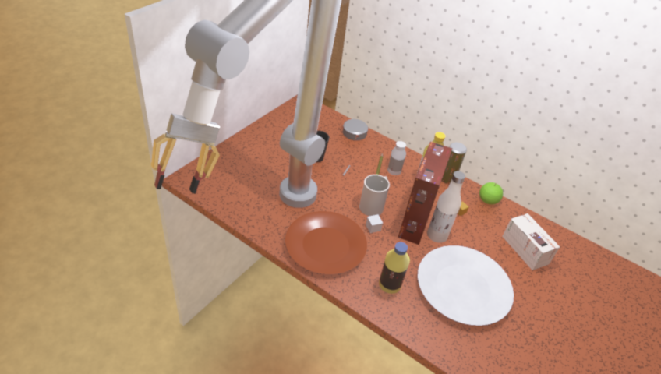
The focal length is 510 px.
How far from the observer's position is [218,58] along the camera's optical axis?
0.943 m

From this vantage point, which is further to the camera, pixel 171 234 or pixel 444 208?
pixel 171 234

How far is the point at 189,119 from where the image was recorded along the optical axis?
1.007 metres

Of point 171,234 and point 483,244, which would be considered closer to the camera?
point 483,244

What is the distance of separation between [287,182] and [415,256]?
425 mm

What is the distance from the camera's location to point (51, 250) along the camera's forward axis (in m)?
2.237

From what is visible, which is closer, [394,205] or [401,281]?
[401,281]

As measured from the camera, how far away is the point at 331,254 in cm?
136.8

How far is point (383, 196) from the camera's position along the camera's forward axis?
144.3cm

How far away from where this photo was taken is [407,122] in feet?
6.810

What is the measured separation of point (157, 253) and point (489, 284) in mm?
1514

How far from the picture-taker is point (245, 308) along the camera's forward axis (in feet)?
6.986

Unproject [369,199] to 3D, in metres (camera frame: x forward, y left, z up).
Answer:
(1.448, -0.111, -0.034)

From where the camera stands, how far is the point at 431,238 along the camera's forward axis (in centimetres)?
144.6

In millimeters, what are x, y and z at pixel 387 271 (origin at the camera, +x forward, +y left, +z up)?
(1254, -140, -207)

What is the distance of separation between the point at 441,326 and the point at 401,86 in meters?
1.051

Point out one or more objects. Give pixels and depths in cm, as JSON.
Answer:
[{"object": "box", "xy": [530, 241], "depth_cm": 138.6}, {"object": "can", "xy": [454, 161], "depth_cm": 156.2}, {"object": "bottle", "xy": [397, 159], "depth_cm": 159.0}]

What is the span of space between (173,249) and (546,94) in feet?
4.396
